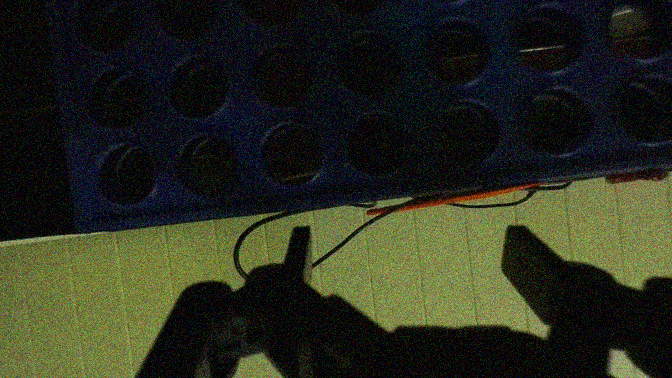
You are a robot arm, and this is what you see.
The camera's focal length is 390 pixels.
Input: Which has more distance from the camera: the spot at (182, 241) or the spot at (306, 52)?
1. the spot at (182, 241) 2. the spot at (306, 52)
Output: 1.
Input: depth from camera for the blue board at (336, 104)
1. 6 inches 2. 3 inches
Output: 1.
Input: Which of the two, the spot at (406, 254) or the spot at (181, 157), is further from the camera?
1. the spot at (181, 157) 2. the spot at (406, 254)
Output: 2.
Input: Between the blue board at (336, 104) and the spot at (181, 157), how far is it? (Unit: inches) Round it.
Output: 3 inches
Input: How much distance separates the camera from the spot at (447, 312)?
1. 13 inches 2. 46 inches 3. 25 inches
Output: 3.
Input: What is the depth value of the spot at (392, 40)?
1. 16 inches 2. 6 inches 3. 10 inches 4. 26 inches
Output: 2.
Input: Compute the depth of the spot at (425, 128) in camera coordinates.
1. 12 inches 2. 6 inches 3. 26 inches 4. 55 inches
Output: 2.
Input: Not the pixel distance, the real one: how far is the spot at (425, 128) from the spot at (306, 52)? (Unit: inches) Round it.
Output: 2 inches
